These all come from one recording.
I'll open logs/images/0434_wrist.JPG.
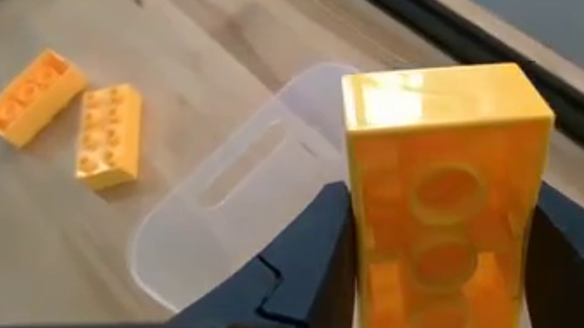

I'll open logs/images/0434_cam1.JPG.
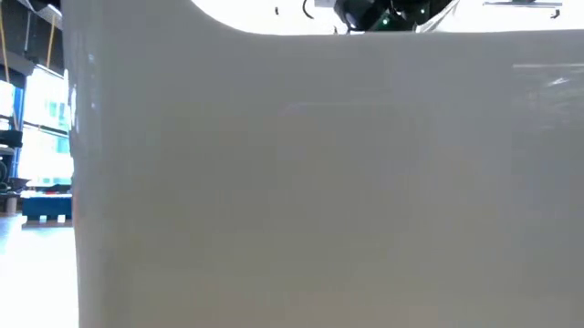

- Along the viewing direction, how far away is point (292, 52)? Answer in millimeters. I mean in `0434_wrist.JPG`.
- around 394 mm
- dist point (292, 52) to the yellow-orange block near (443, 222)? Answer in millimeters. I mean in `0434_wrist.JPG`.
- around 315 mm
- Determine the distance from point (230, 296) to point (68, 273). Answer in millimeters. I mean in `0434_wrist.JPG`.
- around 324 mm
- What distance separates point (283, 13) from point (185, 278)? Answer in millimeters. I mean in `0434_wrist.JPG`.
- around 197 mm
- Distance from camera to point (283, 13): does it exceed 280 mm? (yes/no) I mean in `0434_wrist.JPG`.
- yes
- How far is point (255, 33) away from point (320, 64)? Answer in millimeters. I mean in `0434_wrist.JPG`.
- around 58 mm
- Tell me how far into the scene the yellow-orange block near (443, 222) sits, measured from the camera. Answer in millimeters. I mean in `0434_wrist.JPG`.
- around 92 mm
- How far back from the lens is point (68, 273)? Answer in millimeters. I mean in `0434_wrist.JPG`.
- around 363 mm
